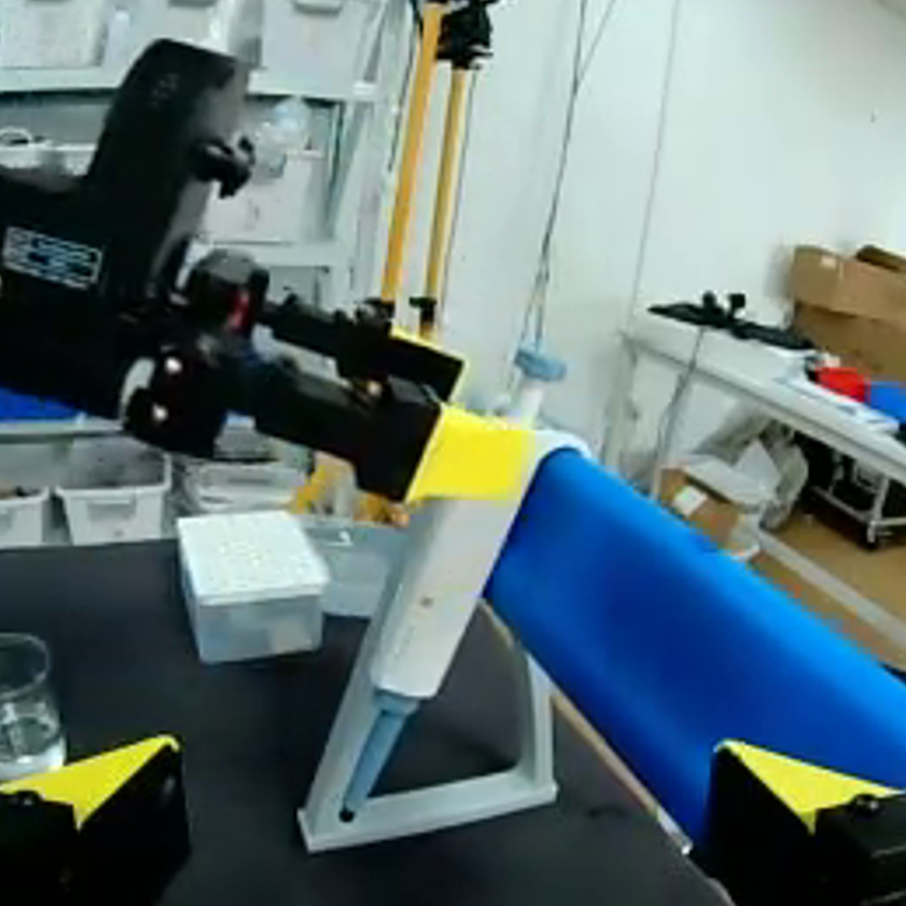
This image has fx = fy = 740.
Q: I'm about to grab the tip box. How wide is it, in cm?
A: 11.4cm
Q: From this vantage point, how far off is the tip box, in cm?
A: 54.0cm
